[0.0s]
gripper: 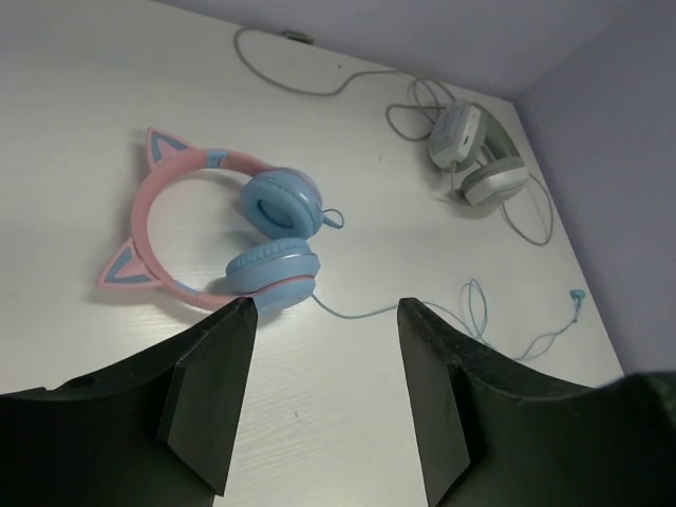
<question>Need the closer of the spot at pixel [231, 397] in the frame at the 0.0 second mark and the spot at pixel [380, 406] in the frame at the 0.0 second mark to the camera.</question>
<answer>spot at pixel [231, 397] in the frame at the 0.0 second mark</answer>
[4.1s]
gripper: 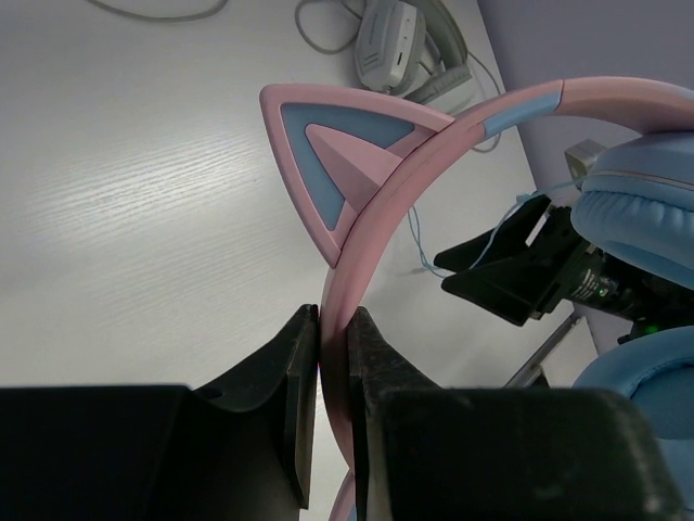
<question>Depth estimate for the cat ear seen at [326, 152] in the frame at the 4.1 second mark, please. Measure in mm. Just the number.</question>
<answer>118</answer>
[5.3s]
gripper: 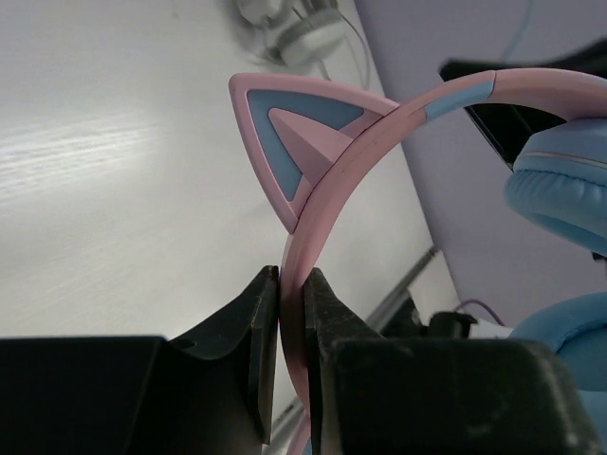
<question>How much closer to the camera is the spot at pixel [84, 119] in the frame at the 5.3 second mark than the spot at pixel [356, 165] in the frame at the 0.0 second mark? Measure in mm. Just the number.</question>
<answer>227</answer>
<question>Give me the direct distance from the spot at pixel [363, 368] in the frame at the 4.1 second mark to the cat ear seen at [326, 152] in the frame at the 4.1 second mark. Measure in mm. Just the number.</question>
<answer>61</answer>
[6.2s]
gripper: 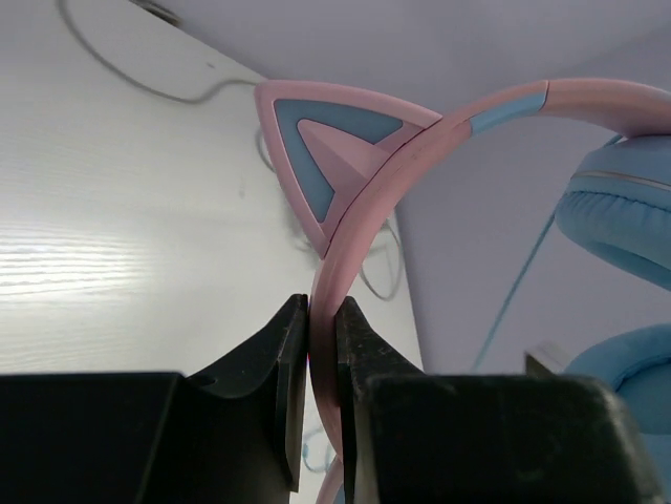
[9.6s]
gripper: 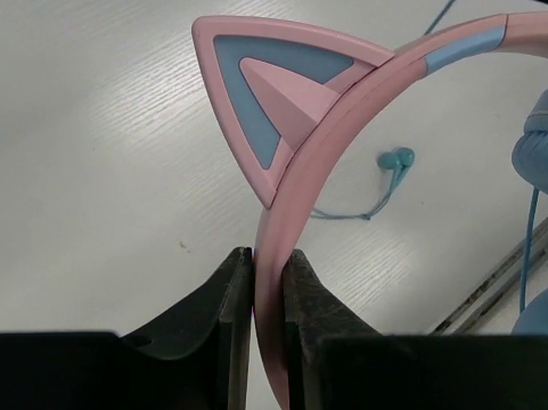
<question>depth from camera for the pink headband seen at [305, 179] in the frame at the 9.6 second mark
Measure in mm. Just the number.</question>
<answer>121</answer>
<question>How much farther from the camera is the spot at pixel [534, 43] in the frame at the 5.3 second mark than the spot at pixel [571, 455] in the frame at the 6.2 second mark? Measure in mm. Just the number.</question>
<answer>591</answer>
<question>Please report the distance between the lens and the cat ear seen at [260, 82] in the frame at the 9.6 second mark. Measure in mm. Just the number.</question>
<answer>117</answer>
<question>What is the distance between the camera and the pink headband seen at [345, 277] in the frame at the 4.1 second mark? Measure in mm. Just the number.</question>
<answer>122</answer>
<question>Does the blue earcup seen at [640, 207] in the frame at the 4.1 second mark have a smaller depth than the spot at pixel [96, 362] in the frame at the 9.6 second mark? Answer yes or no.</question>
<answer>no</answer>
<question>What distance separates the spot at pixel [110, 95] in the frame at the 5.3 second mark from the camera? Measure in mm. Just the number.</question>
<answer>371</answer>
